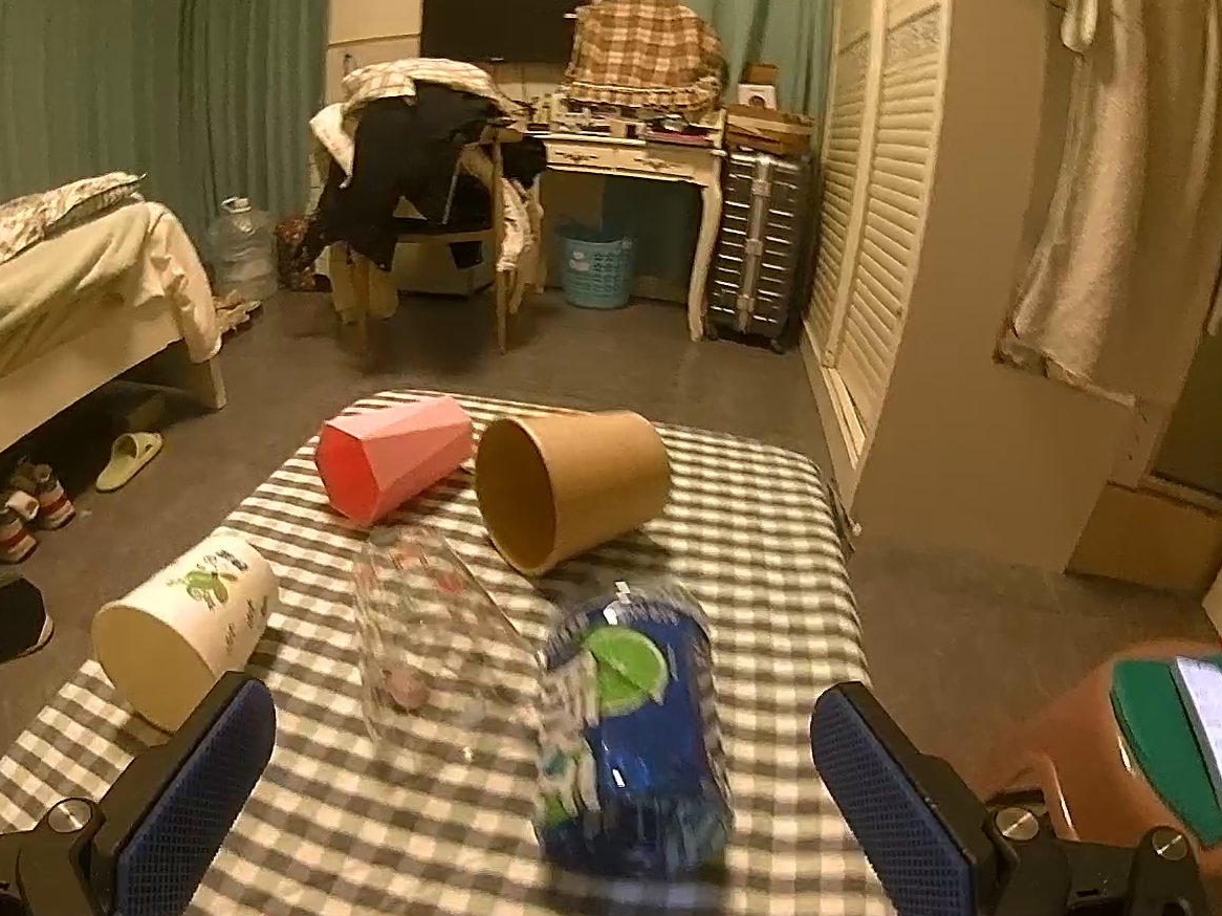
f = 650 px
Q: Does the brown paper cup at (568, 486) have a width below 60 millimetres?
A: no
Q: Toward which side of the frame must the white paper cup at (186, 627) be moved to get to the pink faceted cup at (389, 455)? Say left or right.
A: right
Q: Taking the brown paper cup at (568, 486) as the fixed target, in which direction, right or left, must the white paper cup at (186, 627) travel within the frame?
A: right
Q: Moving the pink faceted cup at (389, 455) horizontally to reach the blue printed cup at (635, 733): right or left?
A: right
Q: Down or up: in the picture, where is the pink faceted cup at (389, 455) compared with the white paper cup at (186, 627)?
A: up
Q: Is the measured width of the pink faceted cup at (389, 455) below 30 millimetres?
A: no
Q: Destination is the white paper cup at (186, 627). Moving the pink faceted cup at (389, 455) there: closer to the camera or farther from the camera?
A: closer
